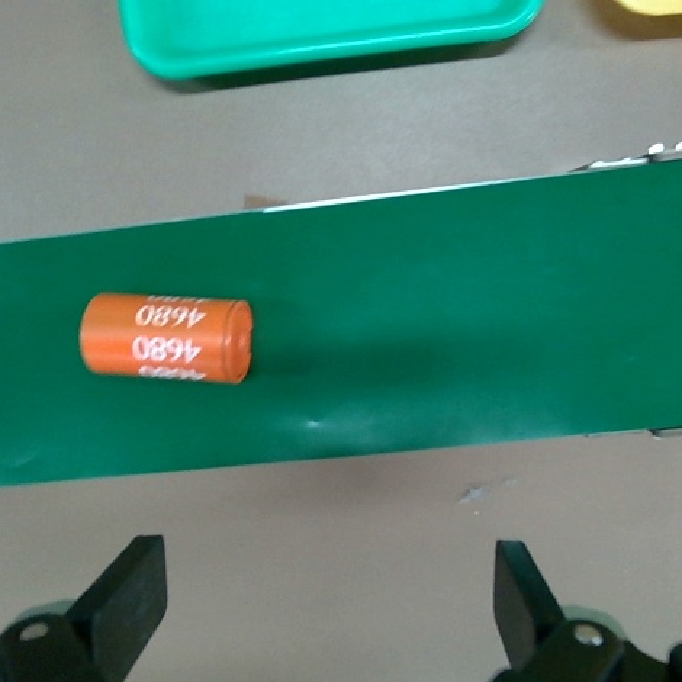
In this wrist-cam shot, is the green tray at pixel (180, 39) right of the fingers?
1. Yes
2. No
2
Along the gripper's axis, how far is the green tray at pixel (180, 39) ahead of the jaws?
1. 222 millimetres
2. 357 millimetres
1
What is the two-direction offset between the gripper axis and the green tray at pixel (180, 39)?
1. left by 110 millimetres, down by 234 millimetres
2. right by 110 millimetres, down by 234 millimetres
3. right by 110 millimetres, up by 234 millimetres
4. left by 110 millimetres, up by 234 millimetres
4
